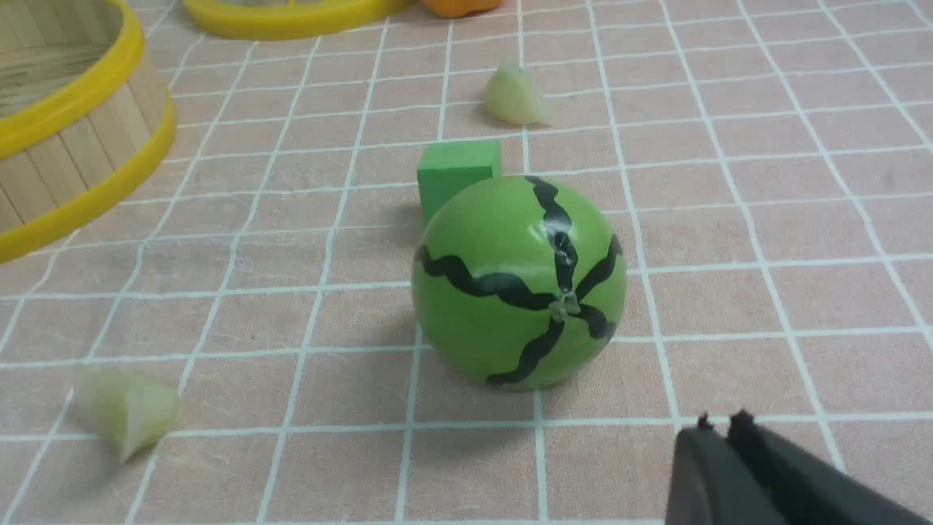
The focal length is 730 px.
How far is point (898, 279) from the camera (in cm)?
30.0
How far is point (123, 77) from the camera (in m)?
0.409
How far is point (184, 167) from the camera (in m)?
0.439
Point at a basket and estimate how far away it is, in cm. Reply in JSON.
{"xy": [36, 112], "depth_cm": 36.8}
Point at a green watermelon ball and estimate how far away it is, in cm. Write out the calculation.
Pixel: (517, 264)
Edges: (444, 206), (594, 357)
Apparent span = √((594 - 444)² + (357 - 206)²) = 213 px
Physical span ≈ 7.3 cm
Depth = focal length · physical span / apparent span = 730 · 7.3 / 213 = 25.0 cm
